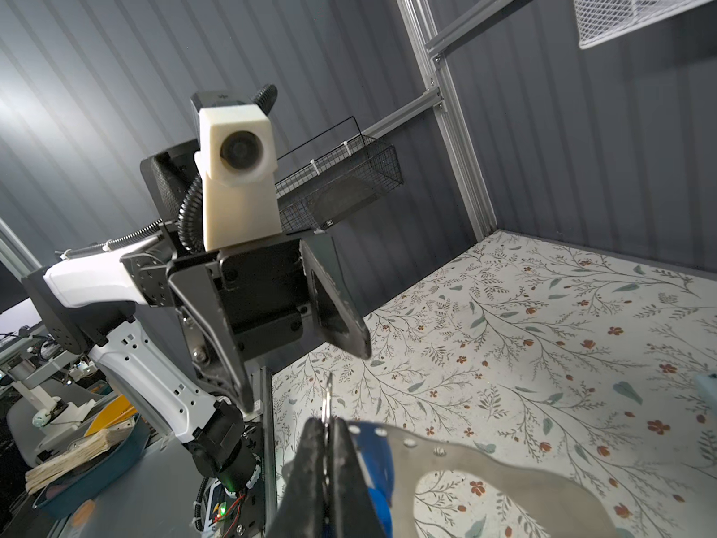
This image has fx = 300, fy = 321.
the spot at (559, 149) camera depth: 0.62 meters.
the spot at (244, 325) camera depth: 0.19 meters.
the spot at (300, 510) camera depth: 0.06 meters.
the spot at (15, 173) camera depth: 0.55 meters.
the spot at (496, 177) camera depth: 0.81 meters.
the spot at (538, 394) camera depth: 0.45 meters.
